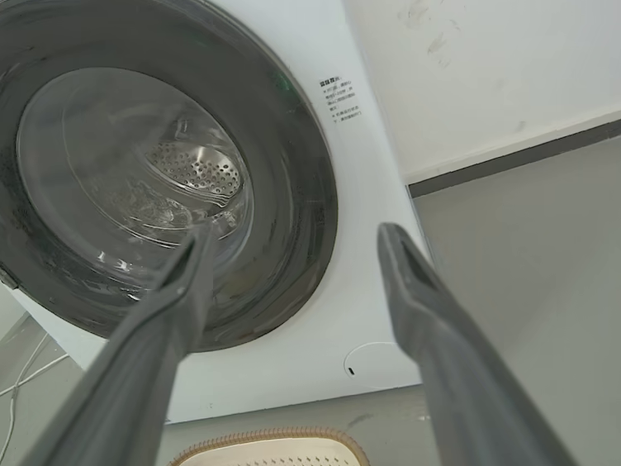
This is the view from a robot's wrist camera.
How far back from the lens is the point at <245, 208>?
52.1 centimeters
What's the z-distance of the point at <523, 63> from the camera?
92.8 centimeters
Please tell me the depth of the point at <315, 130> as seen from the camera.
38.8 centimeters
Tell me the distance between the point at <558, 216> and the point at <249, 190>.
71.3 centimeters
how far away is the point at <22, 426> from the camera in this shot
100.2 centimeters
What's the straight distance from the point at <22, 426> over to the point at <523, 63>?
149.9 centimeters
In three-dimensional space, how far apart are the point at <315, 130> and the point at <400, 126>?
68.9 centimeters
